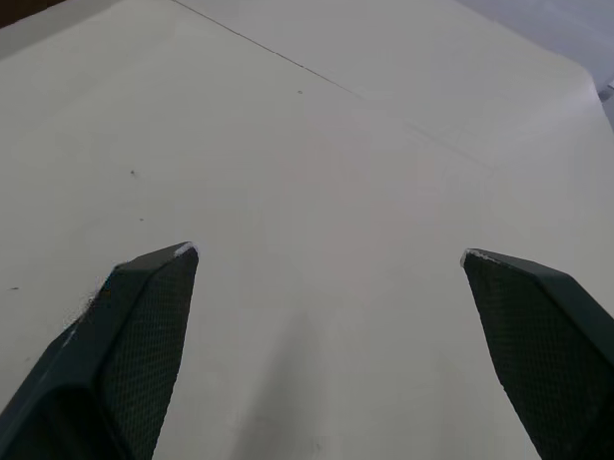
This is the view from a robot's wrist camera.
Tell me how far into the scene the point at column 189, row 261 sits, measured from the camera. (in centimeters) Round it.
I'd estimate 10 cm.
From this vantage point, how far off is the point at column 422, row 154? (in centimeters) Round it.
The depth is 27 cm.
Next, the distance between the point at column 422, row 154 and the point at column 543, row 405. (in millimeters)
About 216 mm, straight-line.
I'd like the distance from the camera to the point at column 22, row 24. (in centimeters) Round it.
Its depth is about 21 cm.
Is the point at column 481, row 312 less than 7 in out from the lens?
yes
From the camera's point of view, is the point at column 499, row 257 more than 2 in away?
yes
